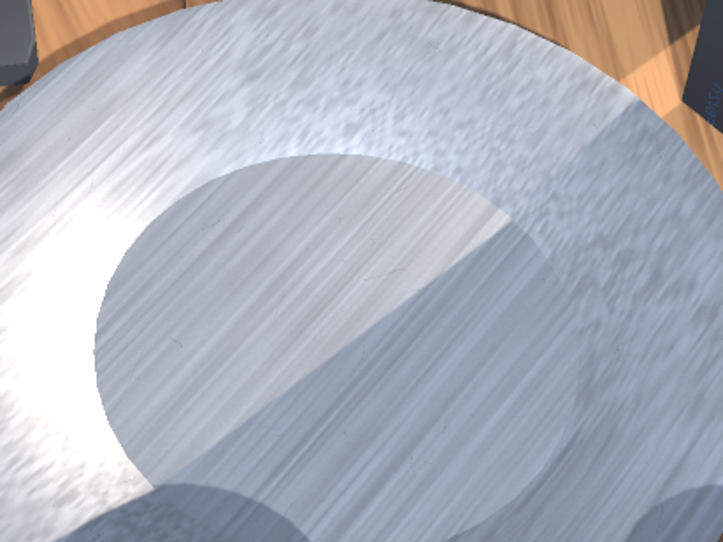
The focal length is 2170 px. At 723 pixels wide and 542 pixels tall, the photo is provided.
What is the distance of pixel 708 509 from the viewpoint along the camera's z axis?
425 millimetres

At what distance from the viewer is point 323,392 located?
0.450 metres

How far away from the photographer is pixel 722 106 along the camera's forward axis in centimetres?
49.4

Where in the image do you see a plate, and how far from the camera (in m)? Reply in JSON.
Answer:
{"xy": [332, 342], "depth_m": 0.457}

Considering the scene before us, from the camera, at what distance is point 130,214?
1.549ft

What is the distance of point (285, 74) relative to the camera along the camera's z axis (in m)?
0.490

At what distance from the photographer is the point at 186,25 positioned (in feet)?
1.614

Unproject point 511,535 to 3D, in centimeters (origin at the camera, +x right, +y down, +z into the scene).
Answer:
(3.0, 5.2, 42.9)

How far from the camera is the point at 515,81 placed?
0.490 metres

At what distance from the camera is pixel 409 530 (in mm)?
432

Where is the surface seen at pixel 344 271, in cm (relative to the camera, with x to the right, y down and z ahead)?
(-0.4, 0.0, 46.8)
